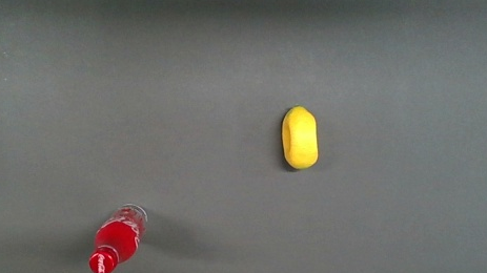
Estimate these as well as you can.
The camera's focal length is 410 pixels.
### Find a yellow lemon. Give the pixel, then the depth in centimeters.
(299, 139), 54 cm

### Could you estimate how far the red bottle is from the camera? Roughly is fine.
approx. 46 cm

